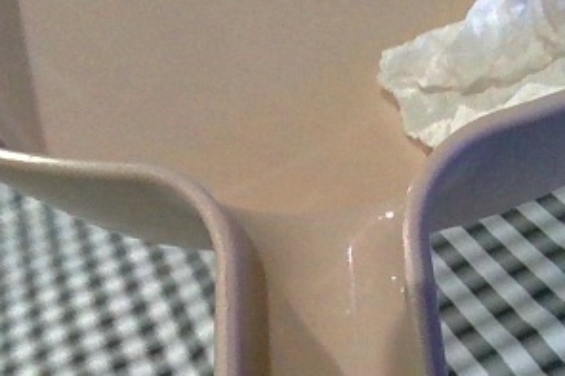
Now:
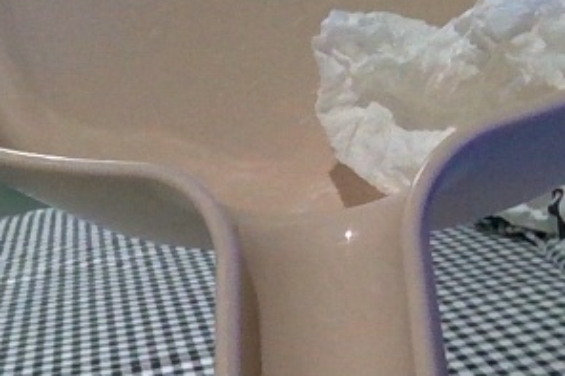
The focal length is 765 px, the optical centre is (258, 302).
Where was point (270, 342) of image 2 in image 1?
moved
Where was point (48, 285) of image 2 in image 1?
hidden
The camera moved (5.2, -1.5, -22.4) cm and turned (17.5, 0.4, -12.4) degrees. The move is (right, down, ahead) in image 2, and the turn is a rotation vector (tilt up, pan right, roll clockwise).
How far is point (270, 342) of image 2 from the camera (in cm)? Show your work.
Match in image 1: it moved, so can't triangulate
Depth by eye ≈ 9.7 cm
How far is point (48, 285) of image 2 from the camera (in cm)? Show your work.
Match in image 1: hidden, so can't triangulate
Depth by eye ≈ 101.1 cm
